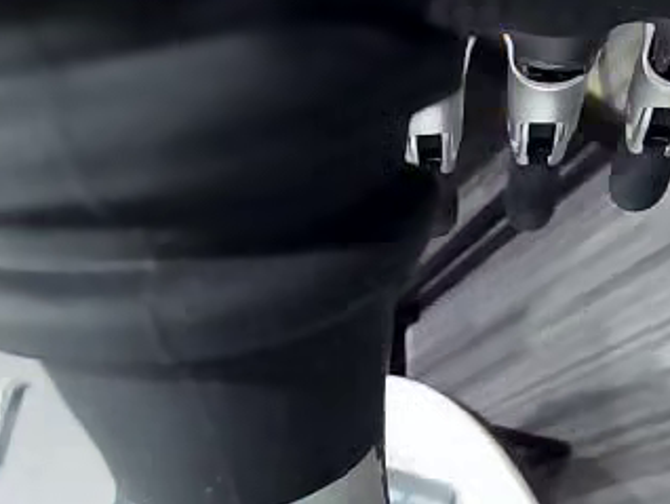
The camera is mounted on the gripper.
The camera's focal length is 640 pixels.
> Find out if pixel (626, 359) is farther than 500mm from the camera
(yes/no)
yes
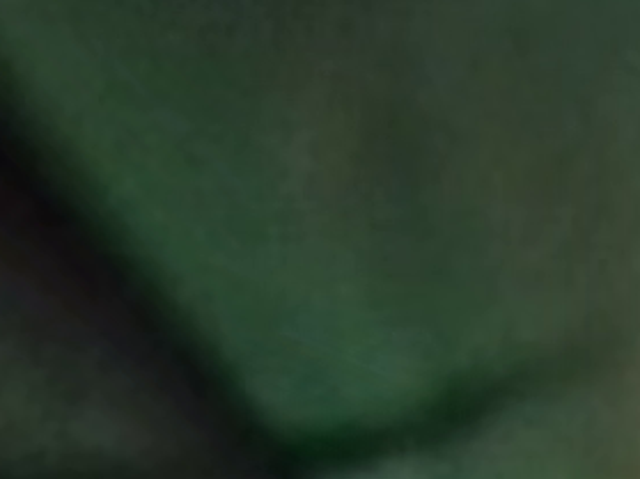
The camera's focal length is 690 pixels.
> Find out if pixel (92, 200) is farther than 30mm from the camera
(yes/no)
yes
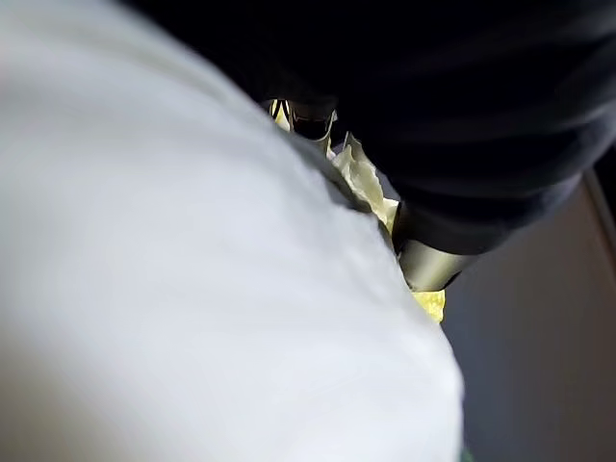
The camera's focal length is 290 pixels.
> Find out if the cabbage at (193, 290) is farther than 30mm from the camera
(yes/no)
yes
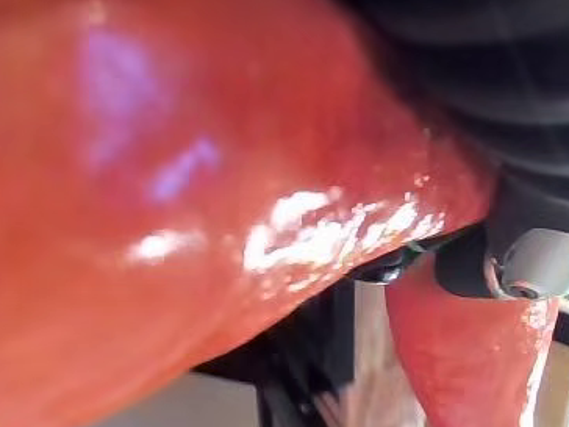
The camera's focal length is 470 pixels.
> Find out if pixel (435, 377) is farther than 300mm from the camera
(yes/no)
no
